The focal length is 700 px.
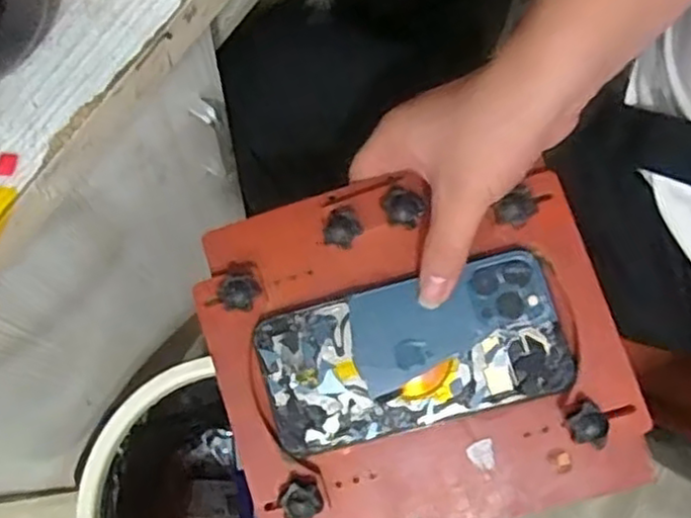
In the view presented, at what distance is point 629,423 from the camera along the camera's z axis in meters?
0.381

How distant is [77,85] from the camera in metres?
0.229

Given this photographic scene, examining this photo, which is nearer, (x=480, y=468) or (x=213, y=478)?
(x=480, y=468)

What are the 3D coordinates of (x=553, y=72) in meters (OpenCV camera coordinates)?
(0.095, -0.087, 0.333)

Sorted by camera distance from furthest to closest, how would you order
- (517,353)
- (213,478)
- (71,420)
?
(213,478) > (71,420) > (517,353)

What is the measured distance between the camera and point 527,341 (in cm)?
38.5

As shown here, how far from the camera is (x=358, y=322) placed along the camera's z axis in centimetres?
38.9

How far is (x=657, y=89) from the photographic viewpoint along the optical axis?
42.5 cm

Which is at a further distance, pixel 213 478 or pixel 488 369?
pixel 213 478

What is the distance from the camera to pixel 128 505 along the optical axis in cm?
78.9

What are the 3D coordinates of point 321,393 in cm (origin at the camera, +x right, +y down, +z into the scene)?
(-1.4, 7.3, 38.9)

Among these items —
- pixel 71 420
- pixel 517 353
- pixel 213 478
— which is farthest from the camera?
pixel 213 478

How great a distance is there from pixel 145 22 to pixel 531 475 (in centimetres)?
30.1

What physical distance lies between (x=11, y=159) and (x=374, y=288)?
218mm

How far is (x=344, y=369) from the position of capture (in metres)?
0.389

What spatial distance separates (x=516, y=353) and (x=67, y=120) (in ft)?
0.857

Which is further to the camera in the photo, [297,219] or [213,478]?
[213,478]

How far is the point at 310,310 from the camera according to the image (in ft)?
1.282

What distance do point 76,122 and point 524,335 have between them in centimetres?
25.8

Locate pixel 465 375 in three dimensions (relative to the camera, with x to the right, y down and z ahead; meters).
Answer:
(0.063, 0.062, 0.386)

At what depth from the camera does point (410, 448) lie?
39.4 centimetres

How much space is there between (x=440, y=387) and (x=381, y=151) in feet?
0.433

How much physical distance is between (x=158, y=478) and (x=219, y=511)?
8.1 centimetres
